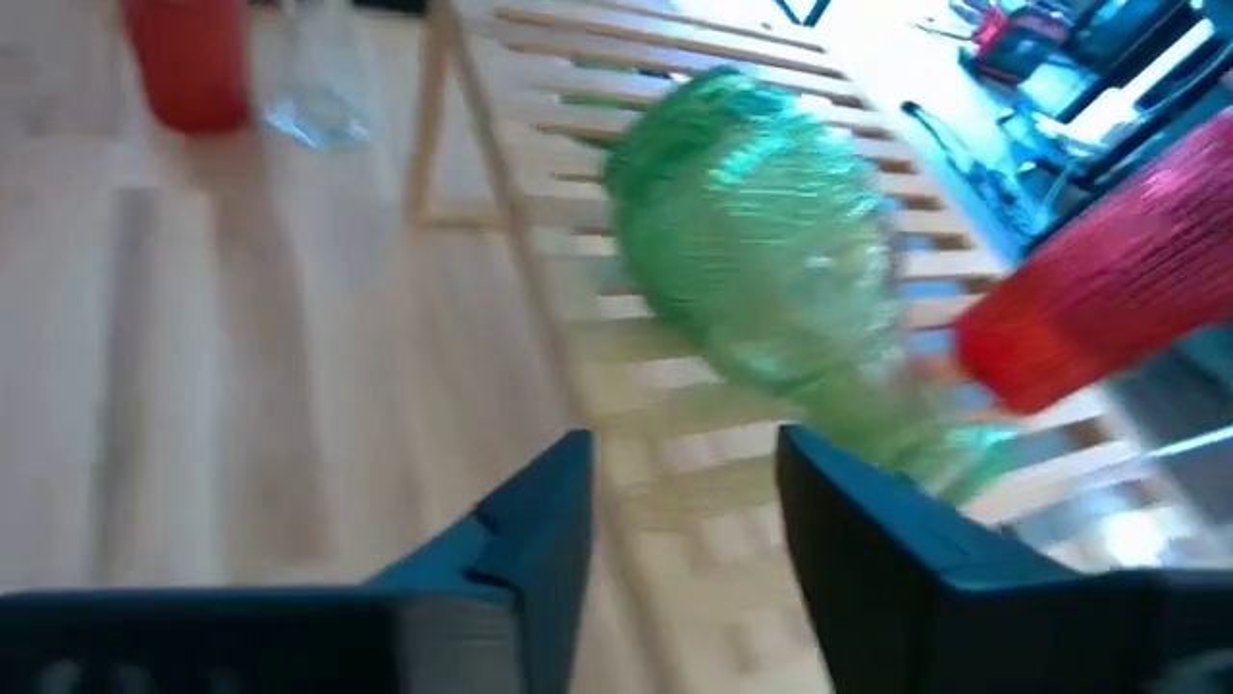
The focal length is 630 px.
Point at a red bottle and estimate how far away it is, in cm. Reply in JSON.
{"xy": [185, 31], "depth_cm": 34.3}
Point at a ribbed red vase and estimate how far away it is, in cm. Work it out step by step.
Position in the image: (1124, 282)
Opposite edges: (1080, 216), (1173, 339)
Size in pixels = sqrt((1173 - 1080)**2 + (339 - 216)**2) = 154 px
Real size ~ 5.4 cm
Distance = focal length * real size / size in pixels = 630 * 5.4 / 154 = 22.1 cm
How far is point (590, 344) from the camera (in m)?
0.192
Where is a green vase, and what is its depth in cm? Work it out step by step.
Position in the image: (756, 240)
Opposite edges: (663, 101), (949, 498)
Size in pixels = sqrt((949 - 663)**2 + (498 - 101)**2) = 489 px
Real size ~ 12.4 cm
Distance = focal length * real size / size in pixels = 630 * 12.4 / 489 = 16.0 cm
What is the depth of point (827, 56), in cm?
38.8
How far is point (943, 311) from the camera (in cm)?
27.4
